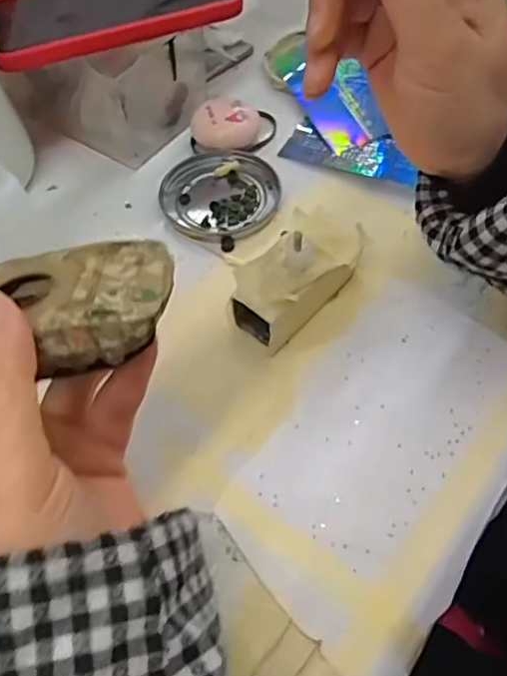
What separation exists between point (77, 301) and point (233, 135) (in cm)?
26.5

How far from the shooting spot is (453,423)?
30.7cm

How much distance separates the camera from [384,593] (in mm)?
265

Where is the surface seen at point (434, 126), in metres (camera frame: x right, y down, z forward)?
(0.073, -0.086, 0.246)

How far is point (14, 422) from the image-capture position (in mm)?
172

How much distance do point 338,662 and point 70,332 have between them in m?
0.174

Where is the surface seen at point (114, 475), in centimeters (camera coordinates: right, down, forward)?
(-5.3, 5.2, 22.9)

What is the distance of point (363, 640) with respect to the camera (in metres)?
0.254

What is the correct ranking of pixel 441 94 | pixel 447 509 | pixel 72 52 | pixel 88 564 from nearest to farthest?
1. pixel 88 564
2. pixel 441 94
3. pixel 447 509
4. pixel 72 52

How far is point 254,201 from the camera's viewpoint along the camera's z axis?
403 mm

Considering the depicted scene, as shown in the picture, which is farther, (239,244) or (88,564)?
(239,244)

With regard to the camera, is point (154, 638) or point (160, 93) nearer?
point (154, 638)

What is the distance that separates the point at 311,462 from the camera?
0.986 ft

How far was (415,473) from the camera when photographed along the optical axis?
0.295m

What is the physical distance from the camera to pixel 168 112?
0.432m

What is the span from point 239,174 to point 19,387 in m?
0.279

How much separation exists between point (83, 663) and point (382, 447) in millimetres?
185

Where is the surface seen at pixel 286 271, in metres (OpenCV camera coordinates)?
(0.018, -0.036, 0.327)

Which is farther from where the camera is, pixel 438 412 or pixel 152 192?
pixel 152 192

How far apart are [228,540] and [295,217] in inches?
7.17

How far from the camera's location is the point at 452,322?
34.4cm

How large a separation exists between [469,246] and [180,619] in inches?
7.83

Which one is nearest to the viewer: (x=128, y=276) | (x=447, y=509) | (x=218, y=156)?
(x=128, y=276)
